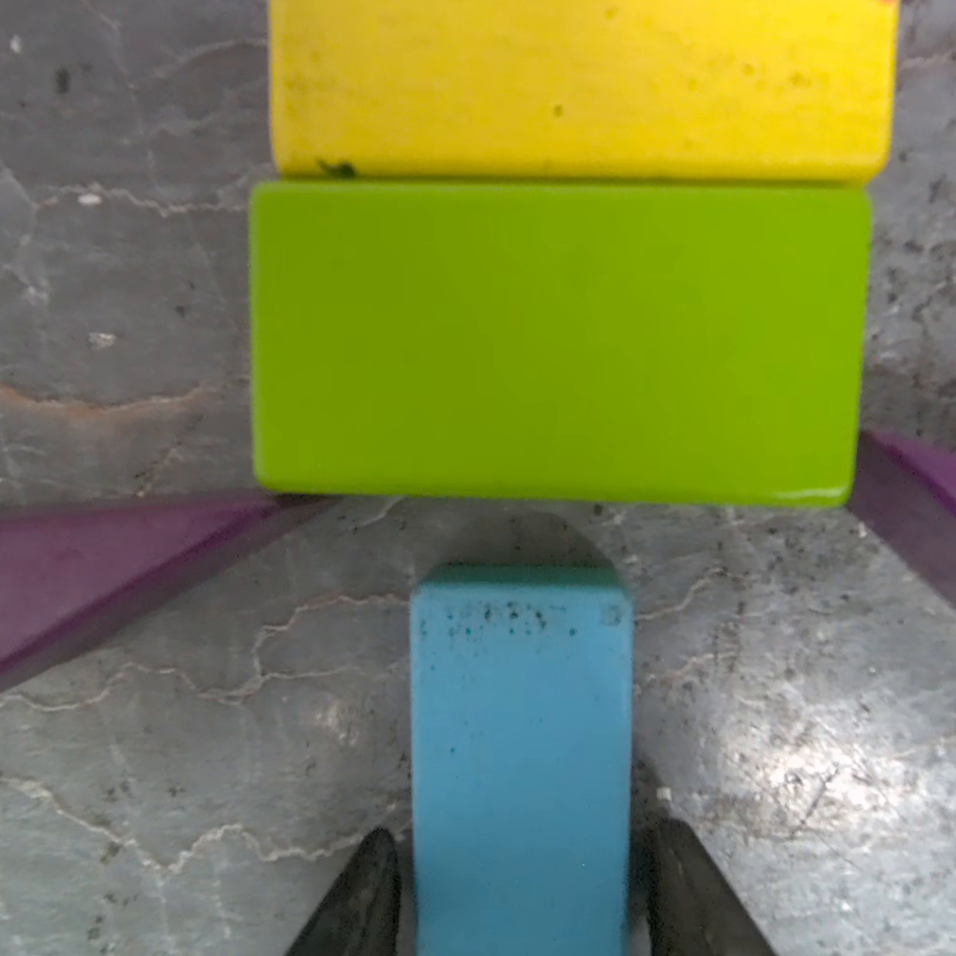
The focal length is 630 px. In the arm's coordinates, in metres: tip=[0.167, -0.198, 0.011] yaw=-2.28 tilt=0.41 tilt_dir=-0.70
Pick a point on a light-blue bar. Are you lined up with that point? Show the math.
Light-blue bar: pixel (520, 697)
Going straight down, the gripper lands at: (523, 871)
Offset right in the picture ≈ 0.000 m
Offset up in the picture ≈ 0.029 m
Picture right, in the arm's axes = (cos(yaw), sin(yaw)) = (cos(-2.28), sin(-2.28)) = (-0.651, -0.759)
Picture up, in the arm's axes = (-sin(yaw), cos(yaw)) = (0.759, -0.651)
Move = offset right · picture right + offset up · picture up = 0.000 · (-0.651, -0.759) + 0.029 · (0.759, -0.651) = (0.022, -0.019) m
New position = tip + move = (0.167, -0.198) + (0.022, -0.019) = (0.189, -0.217) m
Length of the move = √(0.022² + (-0.019)²) = 0.029 m
Lined up (within 0.02 m)? 0.029 ≥ 0.02, so no
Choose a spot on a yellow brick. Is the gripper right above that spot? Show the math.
Yellow brick: pixel (580, 71)
Going straight down, the gripper lands at: (523, 871)
Offset right in the picture ≈ 0.006 m
Offset up in the picture ≈ 0.091 m
Picture right, in the arm's axes = (cos(yaw), sin(yaw)) = (cos(-2.28), sin(-2.28)) = (-0.651, -0.759)
Picture up, in the arm's axes = (-sin(yaw), cos(yaw)) = (0.759, -0.651)
Move = offset right · picture right + offset up · picture up = 0.006 · (-0.651, -0.759) + 0.091 · (0.759, -0.651) = (0.065, -0.064) m
New position = tip + move = (0.167, -0.198) + (0.065, -0.064) = (0.232, -0.262) m
Length of the move = √(0.065² + (-0.064)²) = 0.091 m
Lined up (within 0.02 m)? 0.091 ≥ 0.02, so no
